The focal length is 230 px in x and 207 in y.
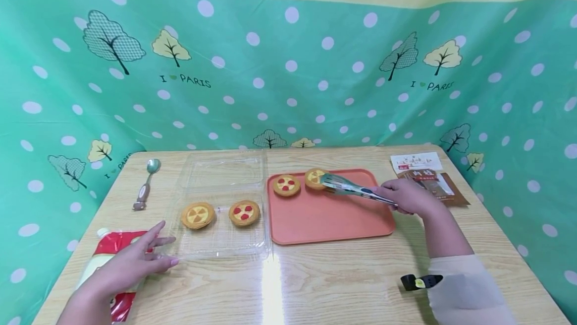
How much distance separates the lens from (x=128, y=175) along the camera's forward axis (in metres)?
0.667

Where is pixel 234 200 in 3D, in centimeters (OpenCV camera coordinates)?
(-13.7, 10.9, 59.1)

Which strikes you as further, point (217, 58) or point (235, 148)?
point (235, 148)

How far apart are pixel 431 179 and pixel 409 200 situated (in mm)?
260

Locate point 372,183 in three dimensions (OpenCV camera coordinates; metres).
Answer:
(0.233, 0.065, 0.634)

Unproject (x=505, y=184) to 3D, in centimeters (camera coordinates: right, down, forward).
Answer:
(50.4, 5.6, 52.5)

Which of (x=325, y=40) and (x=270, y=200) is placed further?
(x=270, y=200)

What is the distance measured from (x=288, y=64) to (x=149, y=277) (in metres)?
0.576

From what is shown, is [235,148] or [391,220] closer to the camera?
[391,220]

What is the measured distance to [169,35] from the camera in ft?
1.529

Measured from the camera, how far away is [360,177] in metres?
0.657

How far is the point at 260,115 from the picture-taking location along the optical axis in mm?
618

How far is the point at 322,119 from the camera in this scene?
63.8cm

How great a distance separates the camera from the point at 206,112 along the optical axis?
62.2 cm

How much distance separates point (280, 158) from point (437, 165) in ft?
1.528

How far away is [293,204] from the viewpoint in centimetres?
59.2

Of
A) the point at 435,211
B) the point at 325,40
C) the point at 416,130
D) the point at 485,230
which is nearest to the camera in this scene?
the point at 435,211

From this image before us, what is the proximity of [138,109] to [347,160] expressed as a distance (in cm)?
59.8

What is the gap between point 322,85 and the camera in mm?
564

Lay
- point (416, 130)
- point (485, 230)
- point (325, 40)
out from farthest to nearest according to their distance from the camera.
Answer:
point (416, 130) → point (485, 230) → point (325, 40)

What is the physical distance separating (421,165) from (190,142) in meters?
0.704

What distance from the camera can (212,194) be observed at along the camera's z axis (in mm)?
610

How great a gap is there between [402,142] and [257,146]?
0.479 meters
